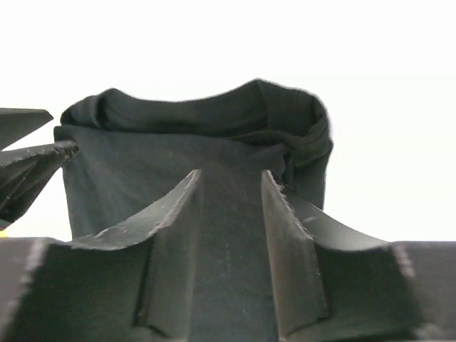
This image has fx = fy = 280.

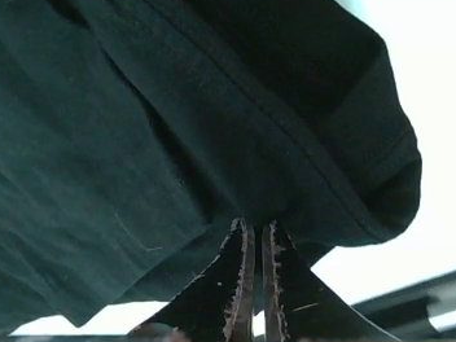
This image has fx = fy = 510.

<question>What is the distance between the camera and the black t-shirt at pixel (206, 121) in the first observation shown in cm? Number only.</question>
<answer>21.9</answer>
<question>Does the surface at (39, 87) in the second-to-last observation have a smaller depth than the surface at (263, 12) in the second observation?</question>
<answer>no</answer>
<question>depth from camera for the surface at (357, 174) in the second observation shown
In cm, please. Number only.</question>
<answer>17.9</answer>
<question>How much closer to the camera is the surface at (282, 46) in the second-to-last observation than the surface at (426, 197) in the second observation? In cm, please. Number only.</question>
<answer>5.5</answer>
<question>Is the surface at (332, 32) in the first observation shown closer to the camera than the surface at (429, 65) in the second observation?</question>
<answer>yes</answer>
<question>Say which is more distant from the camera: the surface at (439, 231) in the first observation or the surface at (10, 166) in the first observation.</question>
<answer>surface at (10, 166) in the first observation</answer>
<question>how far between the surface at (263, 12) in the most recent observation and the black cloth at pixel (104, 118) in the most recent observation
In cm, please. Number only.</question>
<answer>7.2</answer>
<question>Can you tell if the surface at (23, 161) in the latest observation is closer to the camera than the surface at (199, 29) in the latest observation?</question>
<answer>no</answer>
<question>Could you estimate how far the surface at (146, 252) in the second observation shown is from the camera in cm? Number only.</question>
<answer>22.0</answer>
